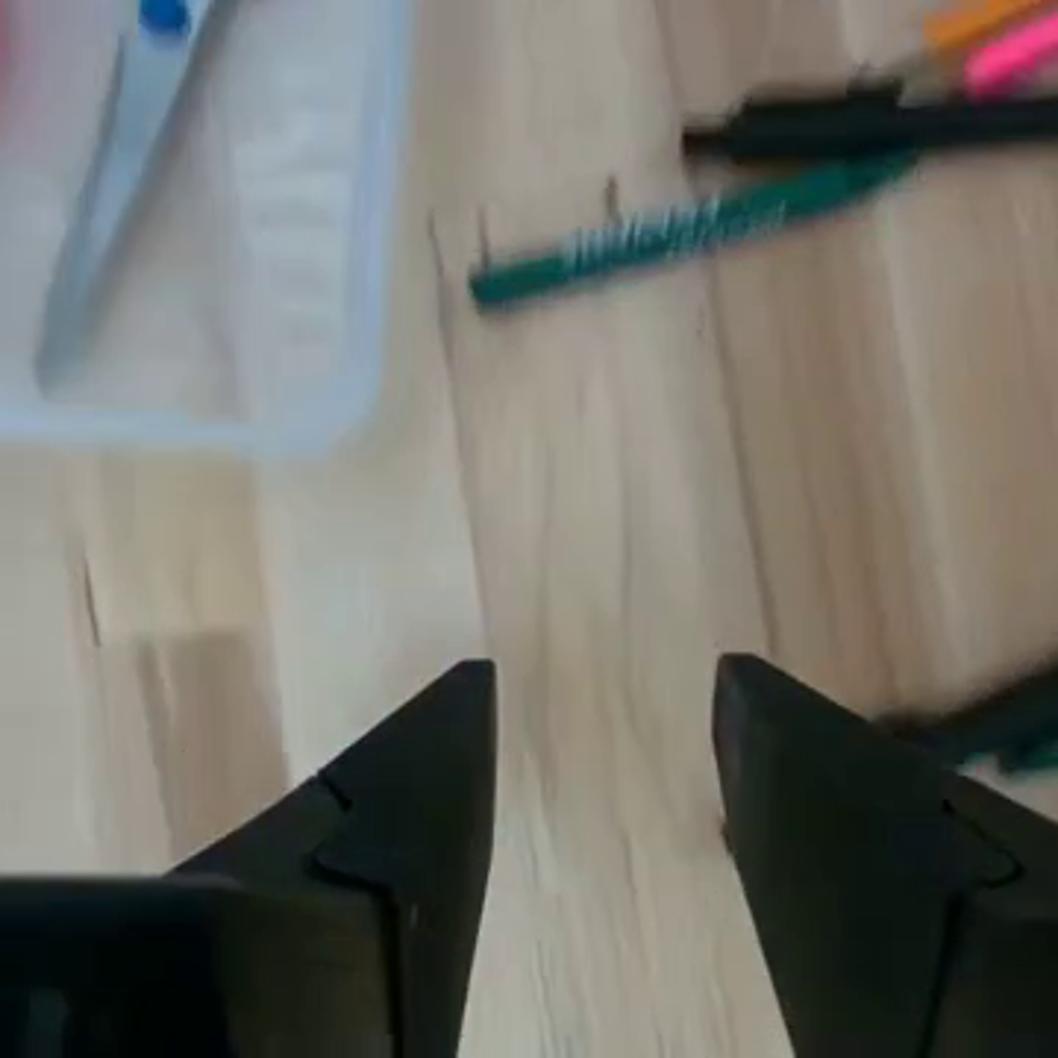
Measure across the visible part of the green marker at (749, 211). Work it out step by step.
Physical size: about 8.7 cm
Edges: (470, 288), (909, 167)
Apparent size = sqrt((909 - 470)^2 + (288 - 167)^2) = 455 px
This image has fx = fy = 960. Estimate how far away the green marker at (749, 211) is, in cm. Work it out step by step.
Distance = focal length * physical size / apparent size = 960 * 8.7 / 455 = 18.4 cm
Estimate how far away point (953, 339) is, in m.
0.180
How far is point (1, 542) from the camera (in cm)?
20.2
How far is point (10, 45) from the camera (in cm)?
20.0
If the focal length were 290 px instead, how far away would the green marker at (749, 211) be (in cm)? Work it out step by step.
Distance = focal length * physical size / apparent size = 290 * 8.7 / 455 = 5.5 cm
